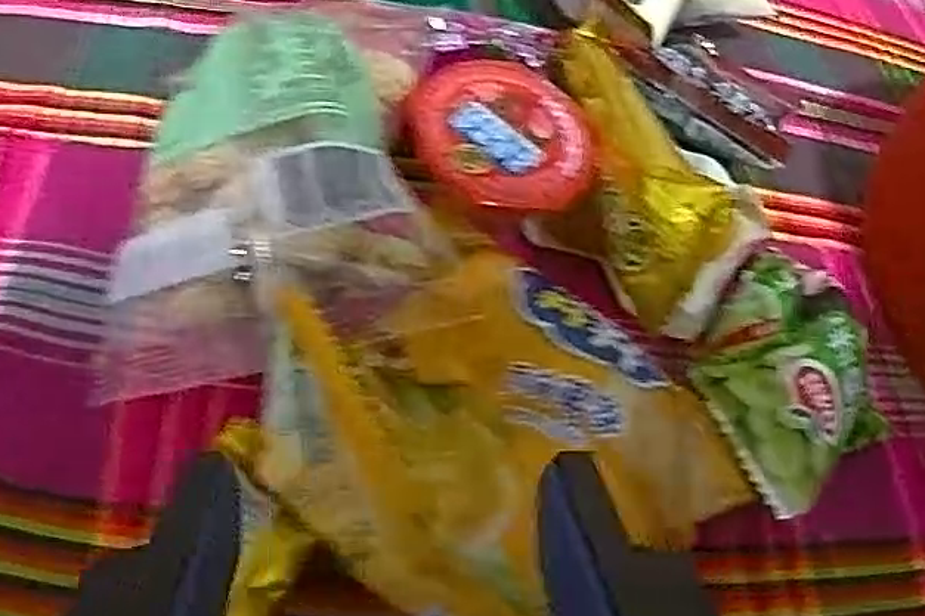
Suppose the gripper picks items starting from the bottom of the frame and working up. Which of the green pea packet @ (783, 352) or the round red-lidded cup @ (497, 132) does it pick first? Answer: The green pea packet.
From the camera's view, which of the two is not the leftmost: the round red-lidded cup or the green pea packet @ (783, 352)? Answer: The green pea packet.
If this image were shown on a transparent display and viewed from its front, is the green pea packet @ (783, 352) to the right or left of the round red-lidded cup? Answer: Right.
